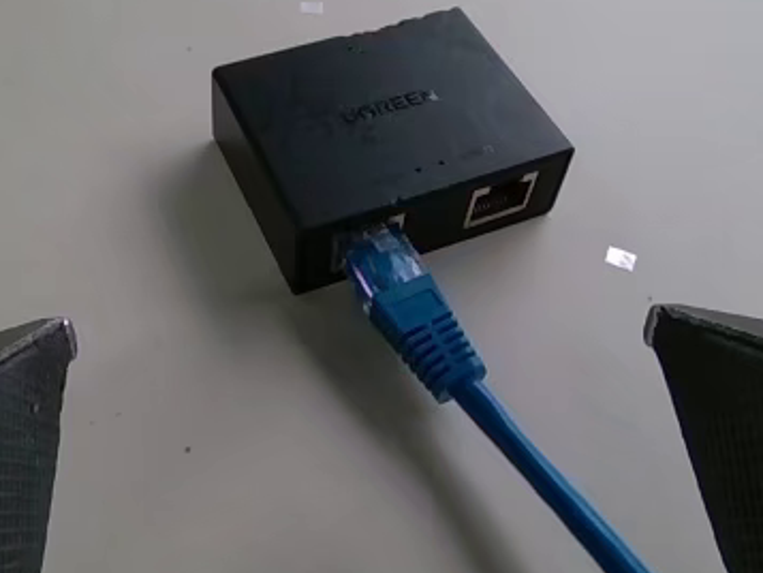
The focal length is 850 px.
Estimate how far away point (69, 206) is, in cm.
16.0
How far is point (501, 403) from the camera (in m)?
0.141
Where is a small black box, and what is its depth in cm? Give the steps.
Pixel: (402, 122)
Opposite edges: (239, 186), (528, 93)
Apparent size = √((528 - 239)² + (186 - 93)²) = 304 px
Actual size ≈ 5.8 cm
Depth = focal length · actual size / apparent size = 850 · 5.8 / 304 = 16.2 cm
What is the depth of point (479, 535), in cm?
12.5
